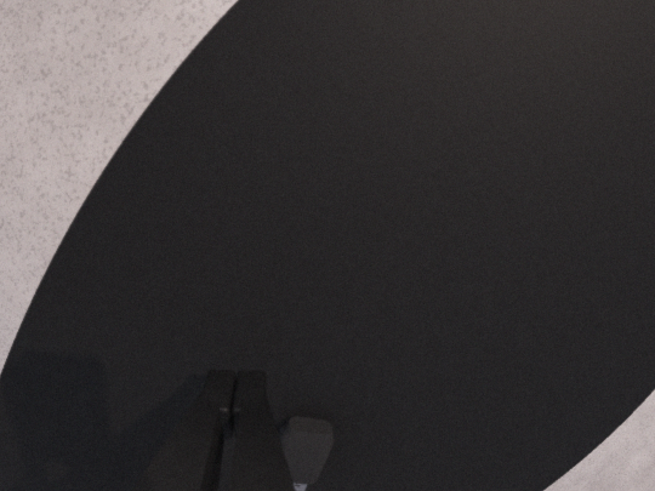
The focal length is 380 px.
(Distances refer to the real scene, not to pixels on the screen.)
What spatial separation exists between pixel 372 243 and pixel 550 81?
0.080 m

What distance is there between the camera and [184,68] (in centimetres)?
9.1

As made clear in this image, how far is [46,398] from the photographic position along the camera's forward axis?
0.121 meters

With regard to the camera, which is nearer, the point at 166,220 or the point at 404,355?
the point at 166,220

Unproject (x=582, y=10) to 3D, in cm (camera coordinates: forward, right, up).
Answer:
(9.3, 9.1, 8.1)

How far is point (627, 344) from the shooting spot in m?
0.140

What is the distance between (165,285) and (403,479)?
136 mm

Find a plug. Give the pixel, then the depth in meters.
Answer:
(306, 449), 0.124 meters

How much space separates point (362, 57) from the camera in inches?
3.74

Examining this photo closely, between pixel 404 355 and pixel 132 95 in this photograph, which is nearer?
pixel 132 95

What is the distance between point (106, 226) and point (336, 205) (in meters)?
0.071

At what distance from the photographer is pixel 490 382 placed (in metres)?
0.135

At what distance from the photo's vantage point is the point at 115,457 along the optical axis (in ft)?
0.439

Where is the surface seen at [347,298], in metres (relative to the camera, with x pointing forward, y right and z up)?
(0.117, 0.006, -0.017)

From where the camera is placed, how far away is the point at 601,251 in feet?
0.398

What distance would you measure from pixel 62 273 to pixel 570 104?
0.181m

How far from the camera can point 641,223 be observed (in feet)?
0.393
